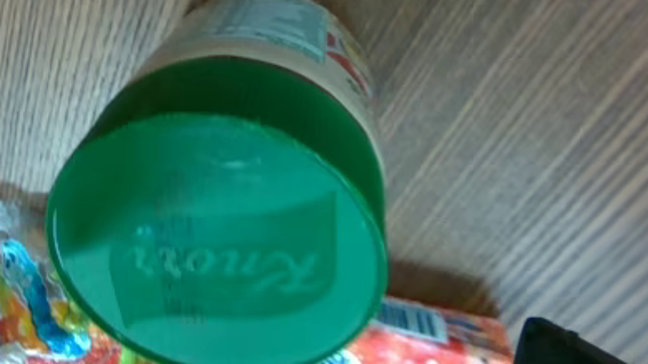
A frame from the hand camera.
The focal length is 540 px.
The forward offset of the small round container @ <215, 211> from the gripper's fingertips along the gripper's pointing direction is 0.9 centimetres.
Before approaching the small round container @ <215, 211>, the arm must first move 0.7 centimetres left and 2.1 centimetres up.
